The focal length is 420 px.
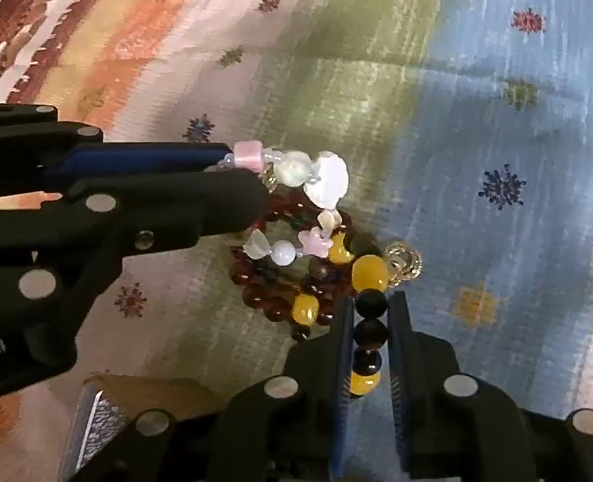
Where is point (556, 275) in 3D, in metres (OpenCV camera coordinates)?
(0.118, 0.018, 0.164)

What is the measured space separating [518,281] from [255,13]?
25.8 cm

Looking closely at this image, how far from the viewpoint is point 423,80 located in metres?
0.215

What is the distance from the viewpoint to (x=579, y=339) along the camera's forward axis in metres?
0.152

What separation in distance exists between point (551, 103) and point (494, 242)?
0.086 m

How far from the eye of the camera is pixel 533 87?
19.0cm

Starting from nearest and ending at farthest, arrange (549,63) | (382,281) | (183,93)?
(382,281), (549,63), (183,93)

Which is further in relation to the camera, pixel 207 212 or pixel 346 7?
pixel 346 7

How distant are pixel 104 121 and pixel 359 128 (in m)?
0.210

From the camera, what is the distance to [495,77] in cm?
20.0

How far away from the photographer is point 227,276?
0.230m

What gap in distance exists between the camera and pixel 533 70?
0.192 m

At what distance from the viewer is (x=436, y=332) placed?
7.11 inches

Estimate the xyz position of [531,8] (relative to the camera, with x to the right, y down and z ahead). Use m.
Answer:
(0.143, -0.147, 0.201)

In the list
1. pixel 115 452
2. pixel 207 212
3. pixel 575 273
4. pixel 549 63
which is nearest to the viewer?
pixel 115 452

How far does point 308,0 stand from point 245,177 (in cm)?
22.1

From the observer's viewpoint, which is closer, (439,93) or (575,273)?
(575,273)

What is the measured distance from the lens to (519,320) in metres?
0.166

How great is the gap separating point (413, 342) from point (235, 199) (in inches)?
2.23

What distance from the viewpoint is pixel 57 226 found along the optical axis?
0.242ft

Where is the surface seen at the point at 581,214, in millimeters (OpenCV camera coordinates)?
(135, -11, 166)

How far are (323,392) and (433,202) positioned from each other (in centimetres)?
13.9

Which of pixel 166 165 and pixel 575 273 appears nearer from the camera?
pixel 166 165
